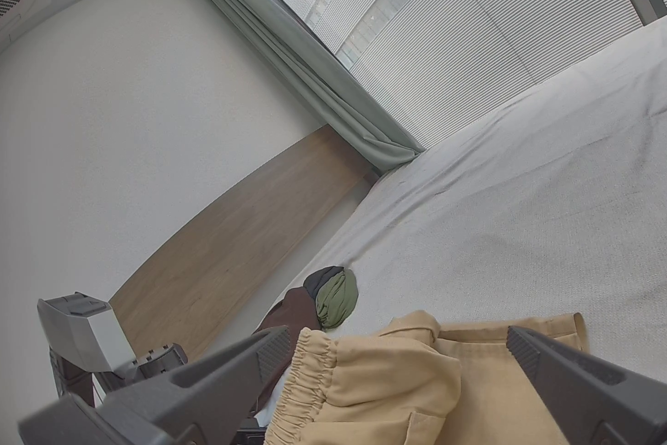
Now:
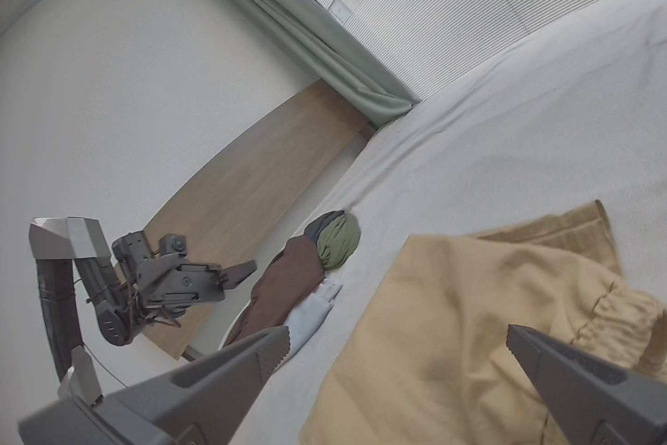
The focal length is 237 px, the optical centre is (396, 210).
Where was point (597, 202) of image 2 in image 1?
[576, 314]
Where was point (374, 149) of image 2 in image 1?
[376, 198]
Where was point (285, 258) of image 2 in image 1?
[283, 310]
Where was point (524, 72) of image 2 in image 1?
[523, 135]
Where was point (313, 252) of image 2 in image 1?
[311, 309]
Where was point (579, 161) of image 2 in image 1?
[567, 256]
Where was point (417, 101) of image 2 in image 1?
[420, 151]
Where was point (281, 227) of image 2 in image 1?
[281, 271]
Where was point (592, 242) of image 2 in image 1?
hidden
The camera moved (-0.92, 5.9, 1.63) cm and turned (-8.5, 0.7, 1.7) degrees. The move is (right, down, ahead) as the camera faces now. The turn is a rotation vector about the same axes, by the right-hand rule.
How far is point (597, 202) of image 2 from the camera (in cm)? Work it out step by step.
Match in image 1: (576, 314)
Lens distortion: too large to triangulate
Depth by eye ~ 13.9 cm
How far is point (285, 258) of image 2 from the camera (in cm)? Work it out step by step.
Match in image 1: (283, 310)
Lens distortion: too large to triangulate
Depth by eye ~ 54.6 cm
